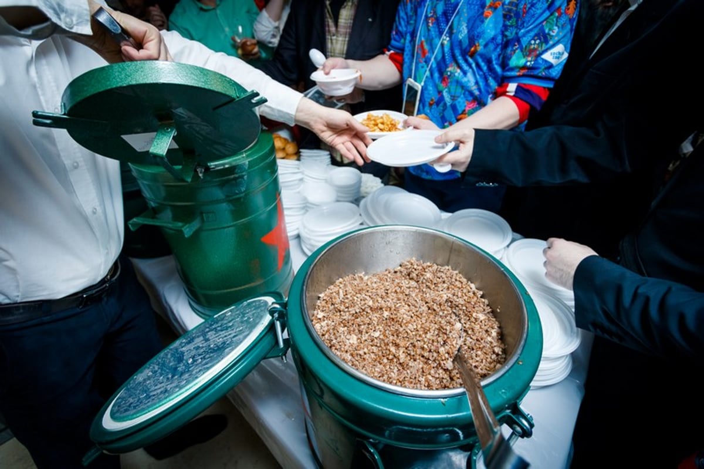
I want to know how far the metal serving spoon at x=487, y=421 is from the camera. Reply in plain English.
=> That's 49.6 centimetres.
